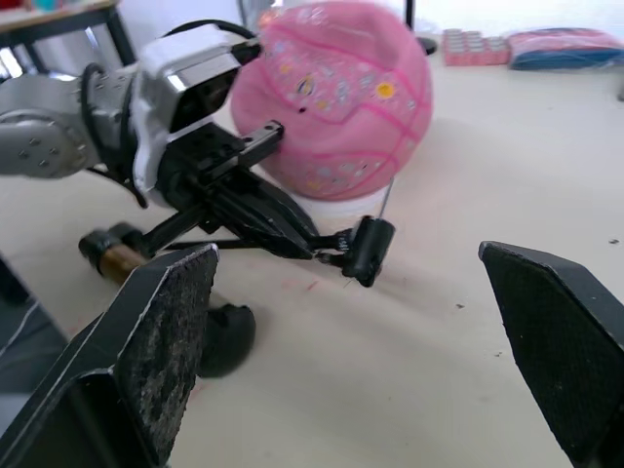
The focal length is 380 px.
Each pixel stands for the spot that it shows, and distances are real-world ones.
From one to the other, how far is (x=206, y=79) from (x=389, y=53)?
154mm

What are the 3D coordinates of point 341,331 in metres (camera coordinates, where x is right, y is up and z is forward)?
(0.019, -0.064, 0.245)

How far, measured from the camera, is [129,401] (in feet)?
0.191

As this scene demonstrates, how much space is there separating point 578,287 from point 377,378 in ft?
0.545

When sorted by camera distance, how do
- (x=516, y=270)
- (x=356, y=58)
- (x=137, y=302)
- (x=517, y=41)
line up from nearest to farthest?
(x=137, y=302), (x=516, y=270), (x=356, y=58), (x=517, y=41)

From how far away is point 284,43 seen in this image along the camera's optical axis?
0.327 metres

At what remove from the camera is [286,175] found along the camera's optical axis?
1.022ft

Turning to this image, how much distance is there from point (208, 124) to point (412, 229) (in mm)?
177

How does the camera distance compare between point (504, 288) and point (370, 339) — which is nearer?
point (504, 288)

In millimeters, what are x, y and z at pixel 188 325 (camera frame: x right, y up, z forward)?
(-26, -20, 81)

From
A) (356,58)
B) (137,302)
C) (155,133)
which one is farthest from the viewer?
(356,58)

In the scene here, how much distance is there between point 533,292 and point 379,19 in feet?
0.892

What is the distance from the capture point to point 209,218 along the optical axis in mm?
239

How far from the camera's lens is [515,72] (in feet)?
1.788

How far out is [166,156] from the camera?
225 millimetres

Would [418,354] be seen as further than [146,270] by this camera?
Yes

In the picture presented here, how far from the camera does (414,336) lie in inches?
9.29

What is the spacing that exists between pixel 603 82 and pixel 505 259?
0.554 m

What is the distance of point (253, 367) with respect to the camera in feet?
0.763

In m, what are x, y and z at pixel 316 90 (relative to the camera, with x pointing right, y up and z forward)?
(0.004, 0.120, 0.326)

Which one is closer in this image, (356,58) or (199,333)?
(199,333)

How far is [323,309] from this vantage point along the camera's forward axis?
259 millimetres

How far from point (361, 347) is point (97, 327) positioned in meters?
0.192
